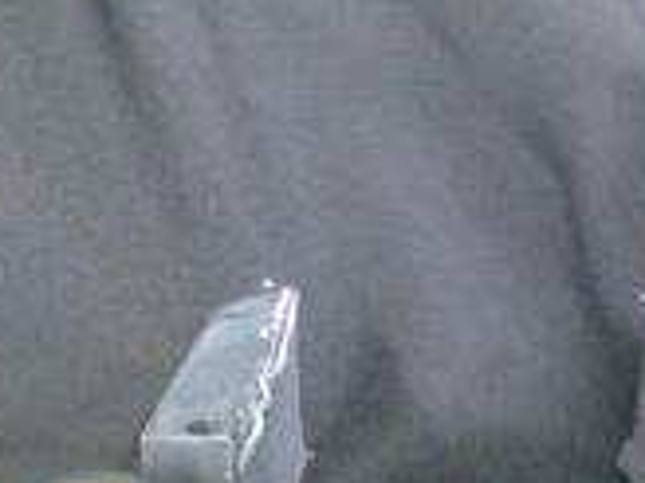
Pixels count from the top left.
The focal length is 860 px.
What's the spatial distance between the trousers located at [450, 92] and the point at [159, 233]? No need to be exact. Tell me briefly.
roughly 6cm
What's the spatial distance between the point at [619, 100] and the point at [155, 327]? No need to be exact. Tell me briefly.
roughly 9cm
What's the spatial distance between the point at [639, 166] and the point at [344, 375]? No need to be exact. Tell me briefly.
roughly 6cm
What's the spatial distance between the point at [611, 178] and the point at [139, 210]? No need to be exact. Tell me briefly.
roughly 8cm
Camera distance of the point at [611, 178]? No need to be exact. Tell me briefly.
About 14cm.
Work out how far the trousers located at [450, 92] is from the camera's viewpoint. No need to be exact. Tell me briefly.
The trousers located at [450, 92] sits about 16cm away.
